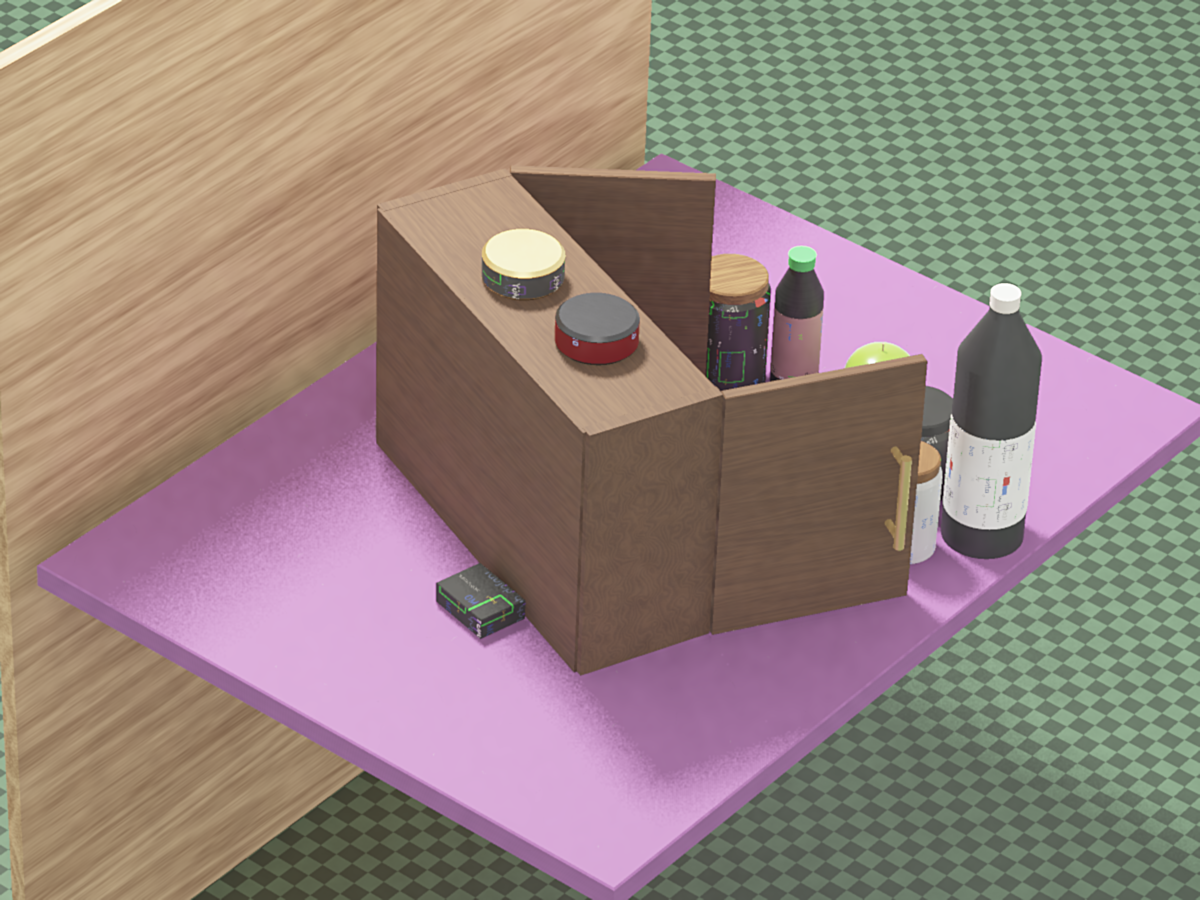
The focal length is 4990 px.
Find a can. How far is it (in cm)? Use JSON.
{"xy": [597, 328], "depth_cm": 496.5}
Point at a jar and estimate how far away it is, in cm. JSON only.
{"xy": [738, 322], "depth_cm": 537.5}
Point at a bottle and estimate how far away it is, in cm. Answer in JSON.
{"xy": [992, 432], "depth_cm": 513.8}
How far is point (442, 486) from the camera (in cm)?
523.5
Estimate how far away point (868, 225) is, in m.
6.90
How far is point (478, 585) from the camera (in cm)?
513.2
